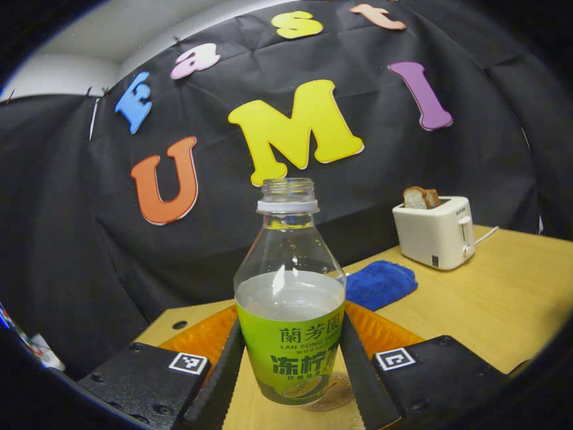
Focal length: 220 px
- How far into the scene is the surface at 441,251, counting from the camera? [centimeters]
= 35
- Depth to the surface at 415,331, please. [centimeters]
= 24
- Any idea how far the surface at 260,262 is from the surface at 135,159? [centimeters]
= 78
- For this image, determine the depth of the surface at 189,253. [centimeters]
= 58
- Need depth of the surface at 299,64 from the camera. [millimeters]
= 523
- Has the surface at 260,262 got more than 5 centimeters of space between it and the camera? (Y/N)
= Y
